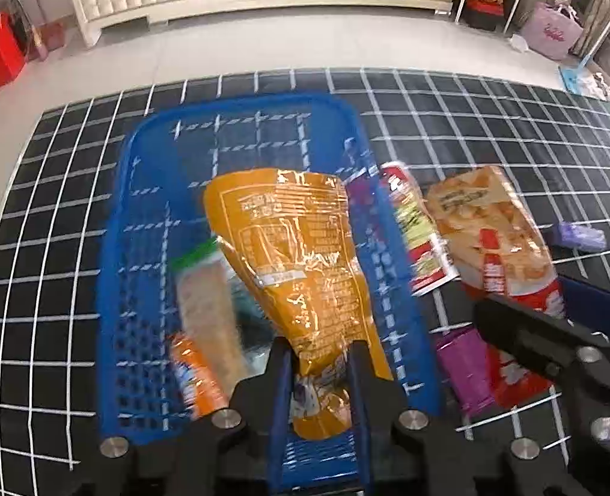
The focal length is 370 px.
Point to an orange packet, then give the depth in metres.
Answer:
(192, 378), 0.232 metres

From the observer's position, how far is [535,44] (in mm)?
1381

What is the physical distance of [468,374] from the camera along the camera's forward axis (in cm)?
28.9

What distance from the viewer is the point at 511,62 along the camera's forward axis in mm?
1331

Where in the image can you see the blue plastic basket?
[144,184]

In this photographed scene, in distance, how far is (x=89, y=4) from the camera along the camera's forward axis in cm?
114.1

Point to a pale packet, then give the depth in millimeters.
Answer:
(205,306), 274 millimeters

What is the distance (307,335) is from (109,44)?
5.838 ft

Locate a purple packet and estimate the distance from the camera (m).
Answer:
[463, 372], 0.291 m

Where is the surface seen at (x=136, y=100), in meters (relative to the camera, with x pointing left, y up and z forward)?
(0.243, 0.211, 0.461)

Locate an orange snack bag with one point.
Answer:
(300,257)

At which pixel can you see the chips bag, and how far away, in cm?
(487,226), 12.4 cm

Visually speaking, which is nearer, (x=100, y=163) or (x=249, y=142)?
(x=249, y=142)

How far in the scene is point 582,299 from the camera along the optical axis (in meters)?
0.116

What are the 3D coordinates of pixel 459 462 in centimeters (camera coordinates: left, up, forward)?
(-3.1, -4.3, 6.1)

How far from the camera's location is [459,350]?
0.300 m

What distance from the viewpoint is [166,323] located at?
0.877 feet

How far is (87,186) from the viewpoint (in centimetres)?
38.7

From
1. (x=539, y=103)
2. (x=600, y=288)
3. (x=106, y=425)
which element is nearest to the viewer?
(x=600, y=288)

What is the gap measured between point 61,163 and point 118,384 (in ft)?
1.220

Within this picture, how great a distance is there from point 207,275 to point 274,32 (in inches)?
54.03

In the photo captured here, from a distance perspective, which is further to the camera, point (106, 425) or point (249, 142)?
point (249, 142)

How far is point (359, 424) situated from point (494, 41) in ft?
6.289
